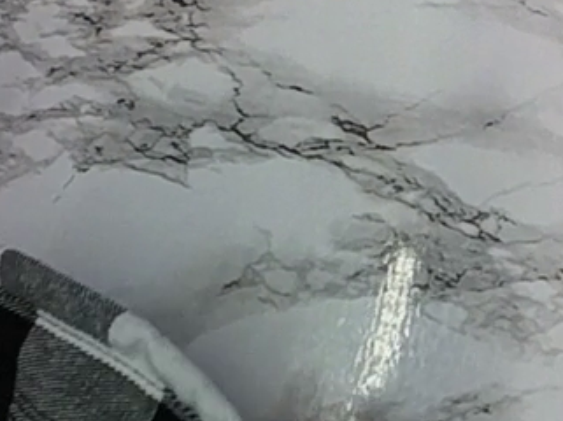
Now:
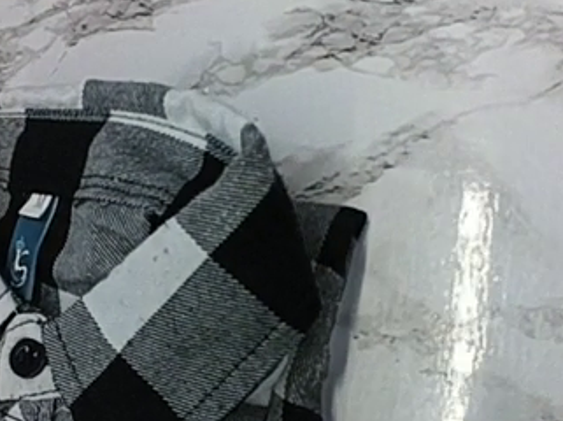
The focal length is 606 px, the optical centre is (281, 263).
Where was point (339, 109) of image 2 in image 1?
[401, 359]
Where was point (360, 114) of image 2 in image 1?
[423, 371]
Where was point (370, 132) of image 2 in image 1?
[431, 394]
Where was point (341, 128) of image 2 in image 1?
[400, 383]
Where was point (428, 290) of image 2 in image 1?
out of view
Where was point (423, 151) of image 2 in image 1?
out of view
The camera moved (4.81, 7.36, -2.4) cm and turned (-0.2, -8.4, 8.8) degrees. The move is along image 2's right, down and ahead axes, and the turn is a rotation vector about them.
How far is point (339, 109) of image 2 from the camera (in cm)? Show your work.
Same point in image 1: (401, 359)
Lens distortion: small
Without the rotation = (401, 359) rotated by (0.2, 8.4, -8.8) degrees = (510, 334)
Parallax in y = 334 - 109 = 225 px
Pixels from centre = 334 - 263 = 71 px
Depth = (focal length · move down - pixels from centre · move ahead) / parallax = (606 · 7.36 - 71 · (-2.4)) / 225 = (4460.16 - (-170.4)) / 225 = 4630.56 / 225 = 20.6 cm
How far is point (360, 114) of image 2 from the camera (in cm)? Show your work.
Same point in image 1: (423, 371)
Lens distortion: small
Without the rotation = (423, 371) rotated by (0.2, 8.4, -8.8) degrees = (536, 343)
Parallax in y = 343 - 114 = 229 px
Pixels from centre = 343 - 263 = 80 px
Depth = (focal length · move down - pixels from centre · move ahead) / parallax = (606 · 7.36 - 80 · (-2.4)) / 229 = (4460.16 - (-192)) / 229 = 4652.16 / 229 = 20.3 cm
